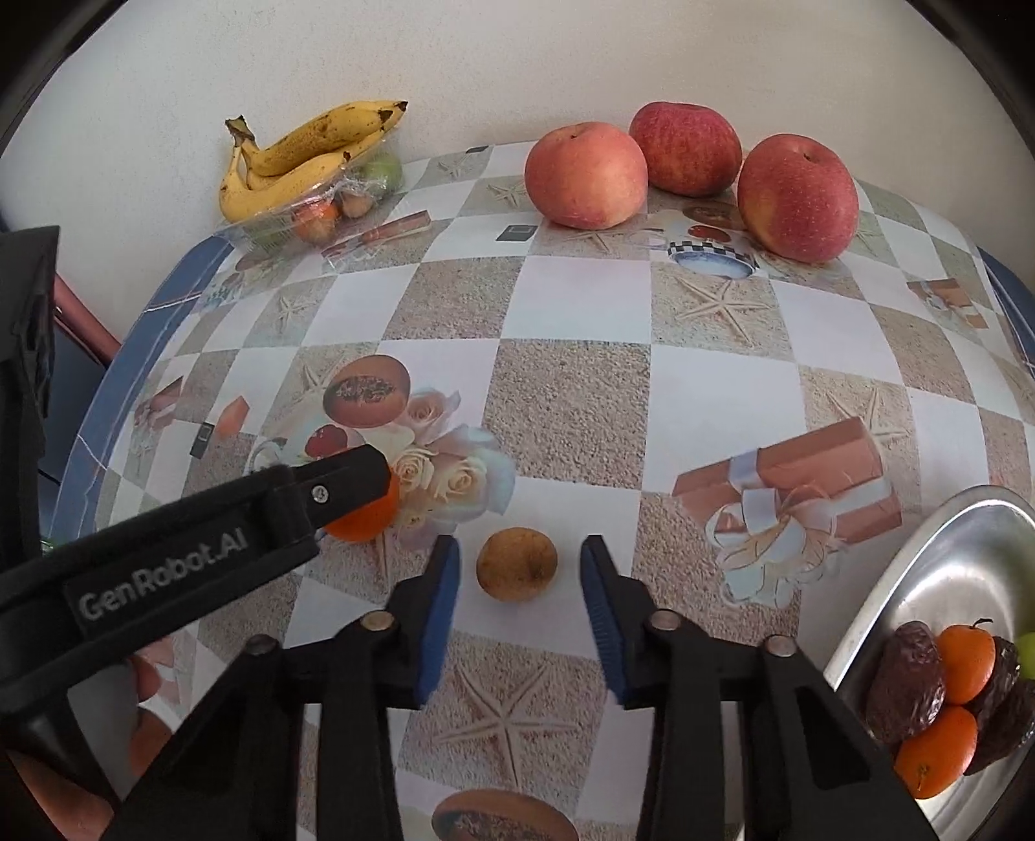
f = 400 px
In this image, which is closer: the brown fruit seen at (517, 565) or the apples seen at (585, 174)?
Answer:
The brown fruit
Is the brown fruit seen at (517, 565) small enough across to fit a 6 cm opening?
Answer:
Yes
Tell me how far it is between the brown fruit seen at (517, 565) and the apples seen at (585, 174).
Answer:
185 mm
